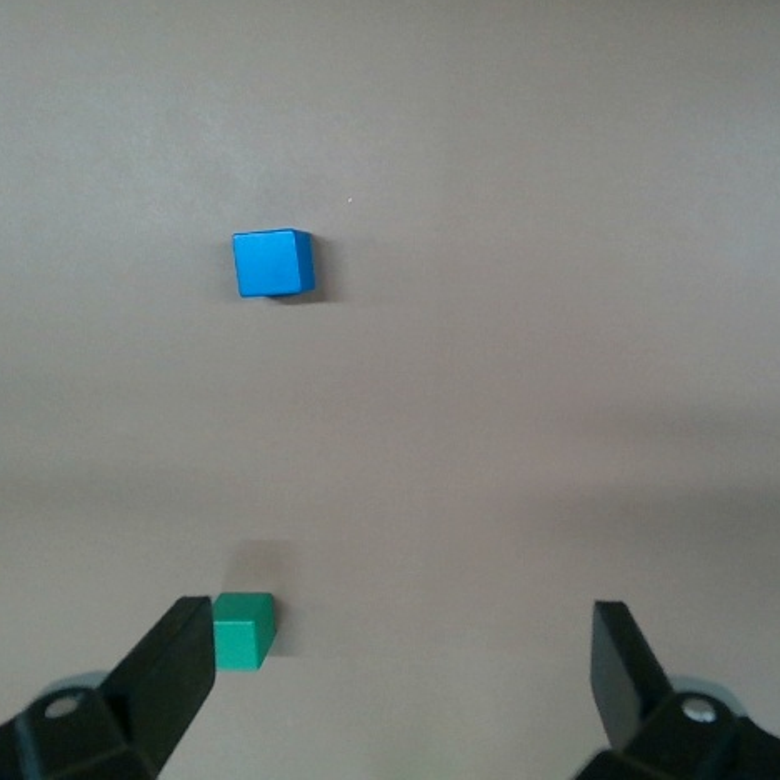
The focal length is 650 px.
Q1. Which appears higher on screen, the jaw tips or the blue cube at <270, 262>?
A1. the blue cube at <270, 262>

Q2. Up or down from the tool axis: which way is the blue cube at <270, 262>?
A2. up

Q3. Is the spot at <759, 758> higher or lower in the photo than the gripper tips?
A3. lower

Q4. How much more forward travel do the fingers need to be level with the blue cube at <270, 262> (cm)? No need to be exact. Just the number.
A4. 34

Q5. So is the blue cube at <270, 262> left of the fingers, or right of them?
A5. left

